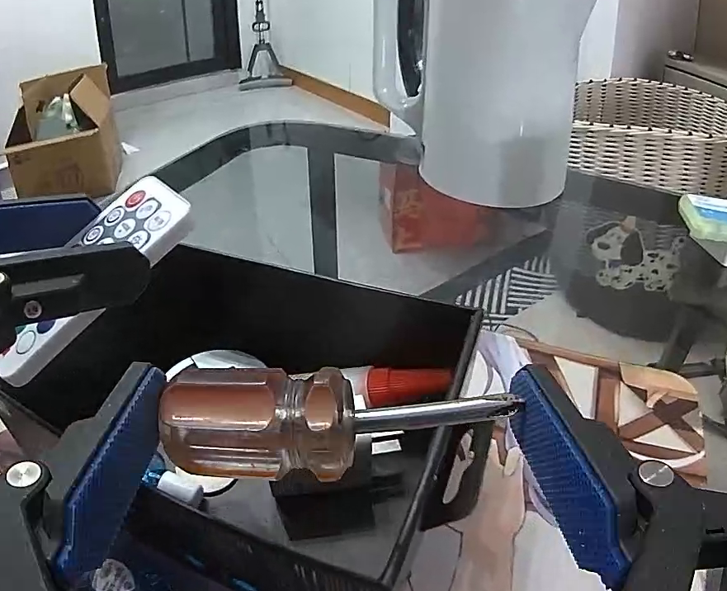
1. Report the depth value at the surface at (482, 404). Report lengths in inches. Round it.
It's 4 in away.
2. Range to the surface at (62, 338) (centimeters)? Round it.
Depth: 14 cm.
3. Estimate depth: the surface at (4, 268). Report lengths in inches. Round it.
Close to 4 in.
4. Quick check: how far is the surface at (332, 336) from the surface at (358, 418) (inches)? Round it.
Best guess: 5 in.
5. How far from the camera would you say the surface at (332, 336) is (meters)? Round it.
About 0.23 m.
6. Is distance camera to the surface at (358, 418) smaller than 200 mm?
Yes.
